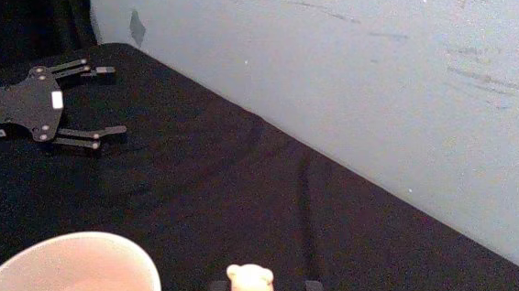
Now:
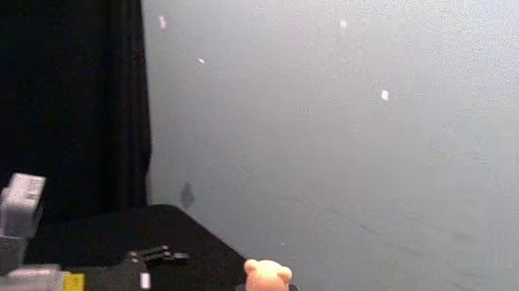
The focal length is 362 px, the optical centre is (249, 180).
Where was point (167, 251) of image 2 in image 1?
[86, 65]
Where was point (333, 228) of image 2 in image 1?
[304, 28]
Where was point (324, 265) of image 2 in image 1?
[295, 80]
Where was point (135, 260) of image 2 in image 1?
[42, 77]
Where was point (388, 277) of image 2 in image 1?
[371, 79]
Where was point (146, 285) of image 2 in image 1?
[59, 106]
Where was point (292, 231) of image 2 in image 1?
[256, 43]
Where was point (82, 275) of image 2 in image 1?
out of view
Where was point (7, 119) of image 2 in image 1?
out of view
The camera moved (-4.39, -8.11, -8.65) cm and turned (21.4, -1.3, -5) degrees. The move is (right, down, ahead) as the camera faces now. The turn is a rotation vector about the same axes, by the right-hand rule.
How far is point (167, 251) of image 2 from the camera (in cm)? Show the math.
Same point in image 1: (86, 65)
Lens distortion: small
With the camera's turn undone = (86, 65) rotated by (-21.4, 1.3, 5) degrees = (108, 192)
Disparity in x = 108 - 167 = -59 px
Pixels from centre = 108 - 249 = -141 px
Depth = (focal length * move right - pixels from centre * move ahead) / disparity = (362 * (-4.39) - (-141) * (-8.65)) / (-59) = (-1589.18 - 1219.65) / (-59) = -2808.83 / (-59) = 47.6 cm
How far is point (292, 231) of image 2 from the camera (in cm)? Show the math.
Same point in image 1: (256, 43)
Lens distortion: small
With the camera's turn undone = (256, 43) rotated by (-21.4, 1.3, 5) degrees = (269, 185)
Disparity in y = 185 - 231 = -46 px
Pixels from centre = 185 - 180 = 5 px
Depth = (focal length * move down - pixels from centre * move ahead) / disparity = (362 * (-8.11) - 5 * (-8.65)) / (-46) = (-2935.82 - (-43.25)) / (-46) = -2892.57 / (-46) = 62.9 cm
